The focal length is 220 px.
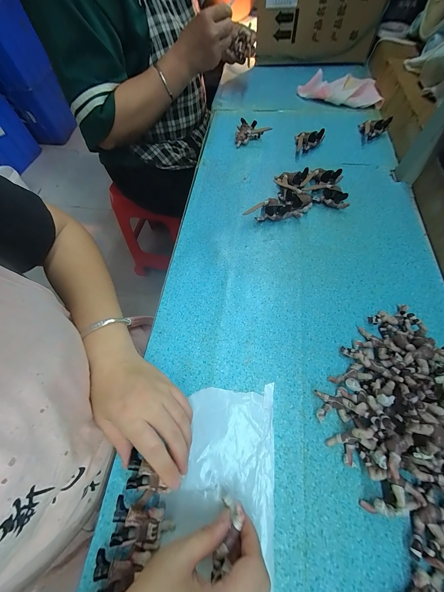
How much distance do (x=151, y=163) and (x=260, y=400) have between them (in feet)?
2.112

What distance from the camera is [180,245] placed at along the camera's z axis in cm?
38.4

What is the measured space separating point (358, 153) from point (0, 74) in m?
1.930

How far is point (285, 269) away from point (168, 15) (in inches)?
21.23

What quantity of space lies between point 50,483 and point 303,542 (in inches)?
9.30

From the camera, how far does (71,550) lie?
27.7cm

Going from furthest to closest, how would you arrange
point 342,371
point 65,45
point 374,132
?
point 374,132
point 65,45
point 342,371

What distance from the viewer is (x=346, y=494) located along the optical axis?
231 millimetres

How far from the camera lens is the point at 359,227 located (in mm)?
384

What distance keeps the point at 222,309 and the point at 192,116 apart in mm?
556

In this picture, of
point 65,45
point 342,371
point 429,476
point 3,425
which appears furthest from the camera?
point 65,45

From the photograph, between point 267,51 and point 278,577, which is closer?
point 278,577

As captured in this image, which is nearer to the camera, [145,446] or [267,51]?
[145,446]

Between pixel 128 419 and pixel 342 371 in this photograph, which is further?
pixel 342 371

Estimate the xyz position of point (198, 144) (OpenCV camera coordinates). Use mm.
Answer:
(-66, -431, 631)

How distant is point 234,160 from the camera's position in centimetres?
47.6

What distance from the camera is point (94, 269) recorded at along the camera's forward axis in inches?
12.06

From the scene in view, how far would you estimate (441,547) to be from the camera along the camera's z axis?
0.646 feet

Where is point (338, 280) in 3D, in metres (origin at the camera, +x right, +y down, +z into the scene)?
(0.178, -0.023, 0.340)

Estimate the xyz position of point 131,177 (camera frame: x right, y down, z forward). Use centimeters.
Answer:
(-27.3, -35.5, 66.8)

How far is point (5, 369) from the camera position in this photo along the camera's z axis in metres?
0.154

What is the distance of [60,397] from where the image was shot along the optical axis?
183 millimetres

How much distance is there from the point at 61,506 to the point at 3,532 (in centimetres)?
6.9
